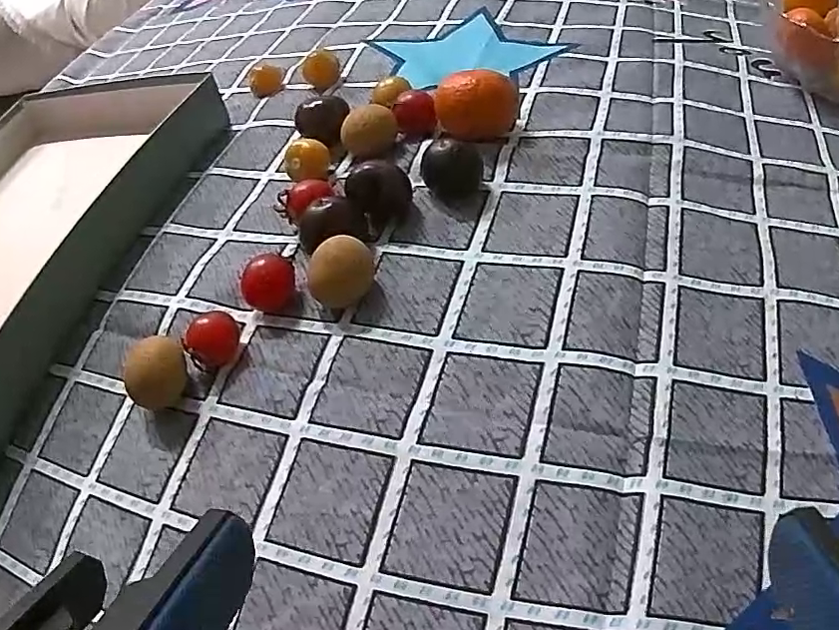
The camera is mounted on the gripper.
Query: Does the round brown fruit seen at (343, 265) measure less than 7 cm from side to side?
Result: Yes.
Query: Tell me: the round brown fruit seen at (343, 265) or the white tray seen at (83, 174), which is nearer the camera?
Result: That would be the round brown fruit.
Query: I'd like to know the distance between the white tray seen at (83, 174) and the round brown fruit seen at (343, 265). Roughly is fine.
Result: They're about 23 cm apart.
